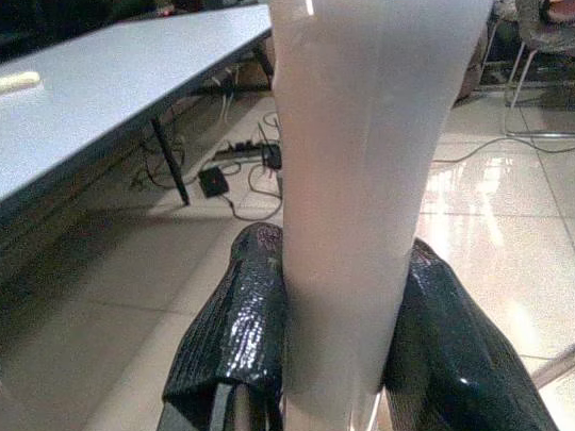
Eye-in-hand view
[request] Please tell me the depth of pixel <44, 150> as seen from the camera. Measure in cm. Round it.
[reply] about 49 centimetres
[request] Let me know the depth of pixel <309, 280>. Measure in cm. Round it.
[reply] about 7 centimetres
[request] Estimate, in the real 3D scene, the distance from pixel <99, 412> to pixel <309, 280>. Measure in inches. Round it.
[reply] about 42 inches
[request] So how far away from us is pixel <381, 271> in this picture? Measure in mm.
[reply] about 64 millimetres
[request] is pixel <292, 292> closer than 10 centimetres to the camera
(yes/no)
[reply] yes
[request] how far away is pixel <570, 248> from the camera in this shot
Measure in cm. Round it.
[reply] about 110 centimetres
